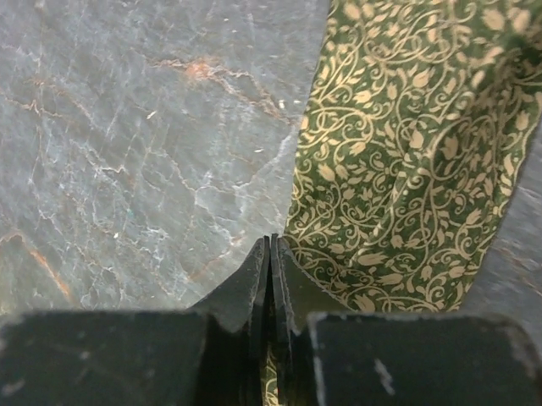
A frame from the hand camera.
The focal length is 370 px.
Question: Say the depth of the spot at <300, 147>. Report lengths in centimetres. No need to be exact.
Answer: It's 15 cm away.

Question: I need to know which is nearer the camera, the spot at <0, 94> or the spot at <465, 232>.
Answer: The spot at <465, 232>.

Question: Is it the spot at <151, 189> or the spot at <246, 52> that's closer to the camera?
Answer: The spot at <246, 52> is nearer.

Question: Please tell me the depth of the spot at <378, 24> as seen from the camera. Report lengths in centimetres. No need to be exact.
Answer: About 13 cm from the camera.

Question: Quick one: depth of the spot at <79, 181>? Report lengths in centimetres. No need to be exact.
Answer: 23 cm.

